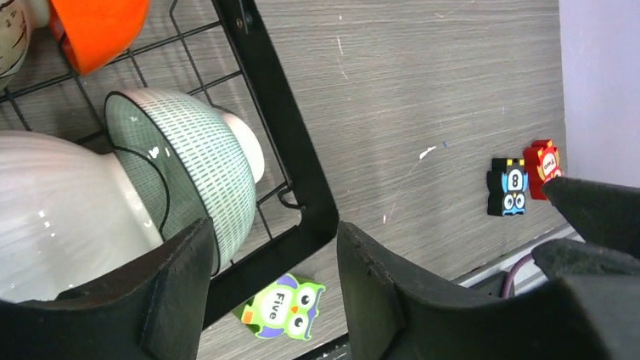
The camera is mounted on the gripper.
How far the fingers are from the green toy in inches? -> The green toy is 6.5in away.
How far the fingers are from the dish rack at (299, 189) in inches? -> The dish rack is 5.2in away.
